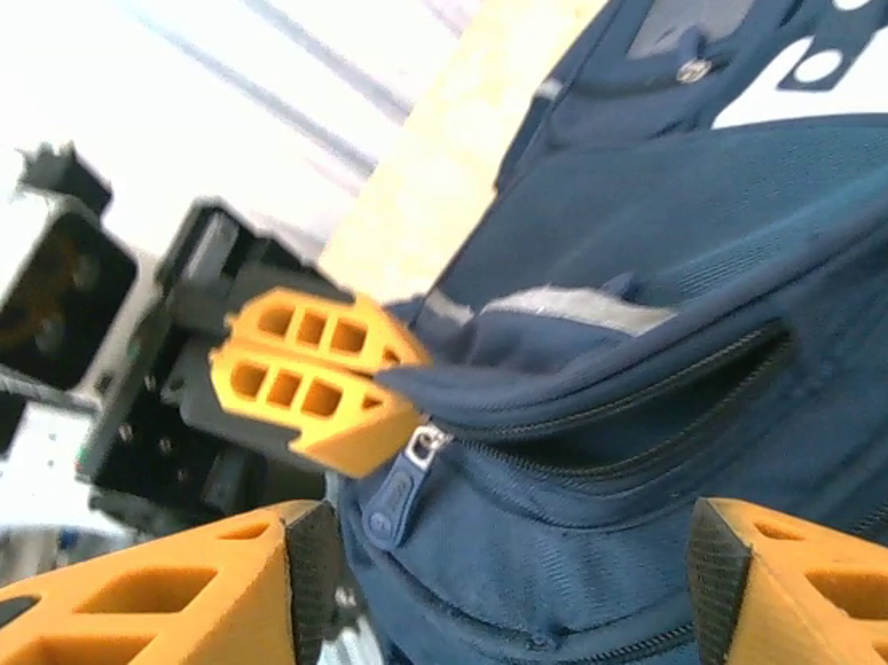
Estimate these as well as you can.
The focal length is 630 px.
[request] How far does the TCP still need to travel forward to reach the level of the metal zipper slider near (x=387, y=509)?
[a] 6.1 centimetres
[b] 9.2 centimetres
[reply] a
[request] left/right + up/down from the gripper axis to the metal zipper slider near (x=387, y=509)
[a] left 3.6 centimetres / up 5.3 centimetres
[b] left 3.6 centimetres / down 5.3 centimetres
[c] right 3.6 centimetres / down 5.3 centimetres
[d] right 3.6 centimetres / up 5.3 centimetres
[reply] b
